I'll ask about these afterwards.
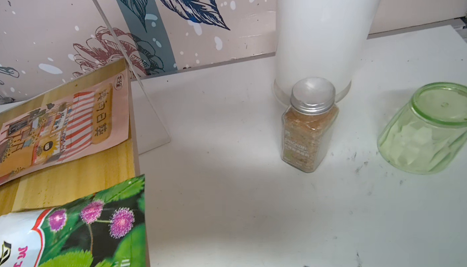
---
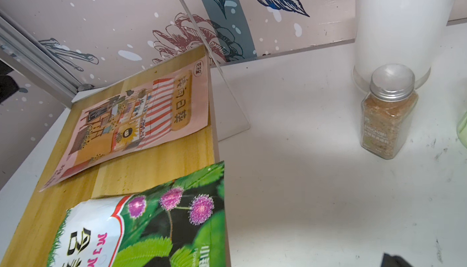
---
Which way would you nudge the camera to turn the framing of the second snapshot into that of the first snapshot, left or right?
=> right
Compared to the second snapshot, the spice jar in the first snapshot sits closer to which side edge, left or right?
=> left
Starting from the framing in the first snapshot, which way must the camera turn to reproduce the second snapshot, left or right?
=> left
